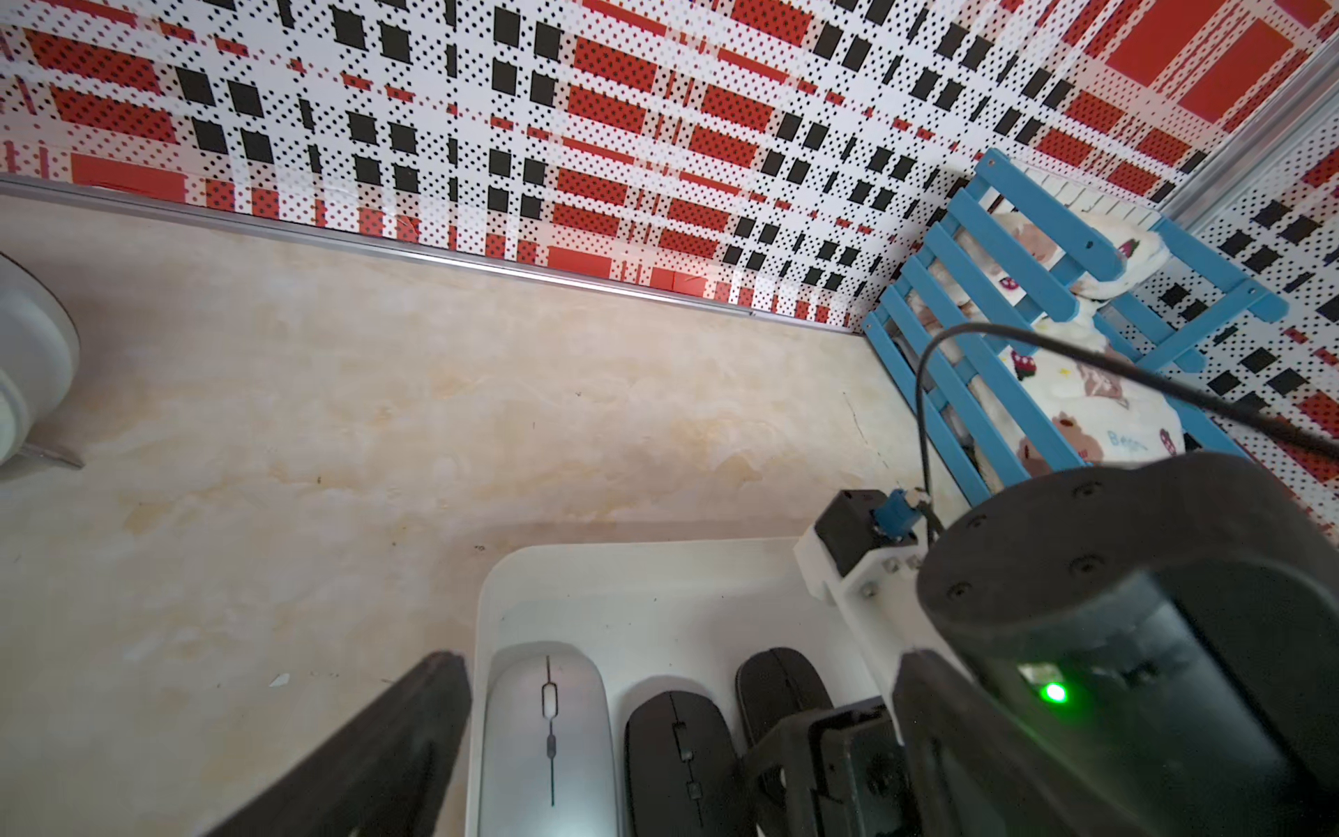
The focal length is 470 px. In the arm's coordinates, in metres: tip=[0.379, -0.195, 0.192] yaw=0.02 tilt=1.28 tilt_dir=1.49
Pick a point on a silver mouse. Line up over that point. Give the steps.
Silver mouse: pixel (546, 794)
Where the gripper would land: (557, 807)
Error right in the picture ≈ -0.005 m
Error up in the picture ≈ 0.004 m
Picture right, in the arm's axes = (cos(yaw), sin(yaw)) = (cos(0.02), sin(0.02)) = (1.000, 0.020)
Picture up, in the arm's axes = (-sin(yaw), cos(yaw)) = (-0.020, 1.000)
Move = error right × picture right + error up × picture up = -0.005 × (1.000, 0.020) + 0.004 × (-0.020, 1.000) = (-0.005, 0.004) m
New position = tip + move = (0.379, -0.195) + (-0.005, 0.004) = (0.374, -0.191) m
Length of the move = √((-0.005)² + 0.004²) = 0.006 m
Lined up before moving (within 0.02 m)? 0.006 < 0.02, so yes
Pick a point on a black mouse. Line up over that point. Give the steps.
Black mouse: pixel (685, 789)
Where the gripper would land: (557, 807)
Error right in the picture ≈ 0.056 m
Error up in the picture ≈ 0.008 m
Picture right, in the arm's axes = (cos(yaw), sin(yaw)) = (cos(0.02), sin(0.02)) = (1.000, 0.020)
Picture up, in the arm's axes = (-sin(yaw), cos(yaw)) = (-0.020, 1.000)
Move = error right × picture right + error up × picture up = 0.056 × (1.000, 0.020) + 0.008 × (-0.020, 1.000) = (0.056, 0.009) m
New position = tip + move = (0.379, -0.195) + (0.056, 0.009) = (0.435, -0.186) m
Length of the move = √(0.056² + 0.009²) = 0.057 m
Lined up before moving (within 0.02 m)? 0.057 ≥ 0.02, so no
